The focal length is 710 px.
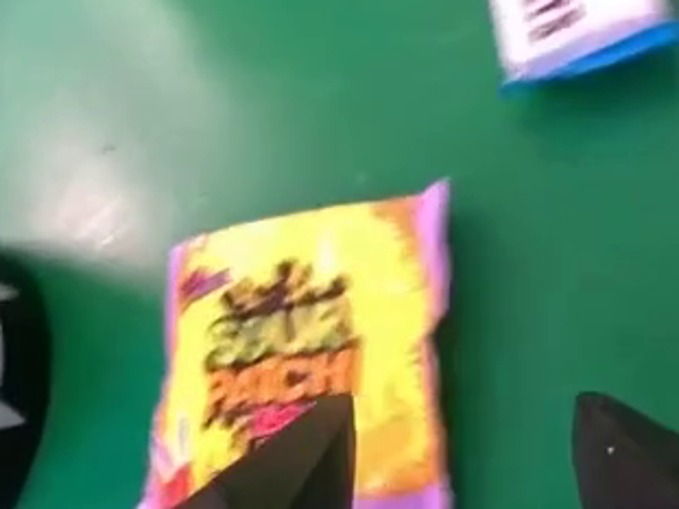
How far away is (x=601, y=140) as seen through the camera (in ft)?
0.431

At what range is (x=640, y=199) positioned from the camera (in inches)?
4.87

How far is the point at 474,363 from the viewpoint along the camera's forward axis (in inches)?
5.21

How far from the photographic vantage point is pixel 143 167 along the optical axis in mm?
210

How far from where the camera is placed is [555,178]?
0.135 m

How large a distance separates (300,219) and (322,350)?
0.031m

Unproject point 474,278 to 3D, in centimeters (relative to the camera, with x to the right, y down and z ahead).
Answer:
(2.7, 0.5, 13.8)

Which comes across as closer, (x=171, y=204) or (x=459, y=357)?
(x=459, y=357)

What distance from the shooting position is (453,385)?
5.27 inches

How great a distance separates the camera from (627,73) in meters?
0.133

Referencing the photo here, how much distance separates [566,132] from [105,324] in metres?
0.132

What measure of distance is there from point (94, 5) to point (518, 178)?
0.175m

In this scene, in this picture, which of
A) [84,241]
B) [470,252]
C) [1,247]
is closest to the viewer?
[470,252]

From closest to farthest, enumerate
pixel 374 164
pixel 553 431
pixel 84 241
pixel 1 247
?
pixel 553 431, pixel 374 164, pixel 84 241, pixel 1 247

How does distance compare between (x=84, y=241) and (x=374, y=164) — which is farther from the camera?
(x=84, y=241)

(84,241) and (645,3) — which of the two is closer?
(645,3)

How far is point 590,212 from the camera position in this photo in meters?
0.128

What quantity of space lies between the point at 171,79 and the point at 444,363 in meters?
0.126

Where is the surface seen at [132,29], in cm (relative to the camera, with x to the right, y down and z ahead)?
(-6.4, -7.0, 23.4)

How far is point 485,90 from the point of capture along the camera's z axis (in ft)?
0.493

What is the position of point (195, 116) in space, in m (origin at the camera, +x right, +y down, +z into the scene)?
(-0.039, -0.038, 0.203)
